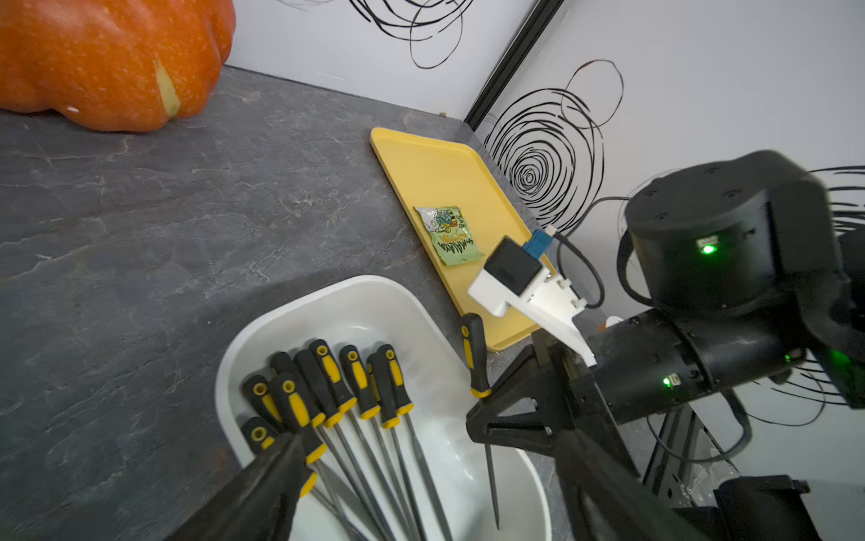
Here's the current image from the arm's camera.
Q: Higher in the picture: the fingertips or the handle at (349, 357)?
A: The handle at (349, 357)
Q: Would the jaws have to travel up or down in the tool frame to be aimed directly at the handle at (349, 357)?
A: Down
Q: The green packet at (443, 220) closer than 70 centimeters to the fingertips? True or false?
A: True
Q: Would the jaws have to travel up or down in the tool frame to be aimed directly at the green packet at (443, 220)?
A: Down
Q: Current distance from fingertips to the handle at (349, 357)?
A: 18.4 centimeters
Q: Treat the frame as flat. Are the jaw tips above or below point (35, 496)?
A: Above
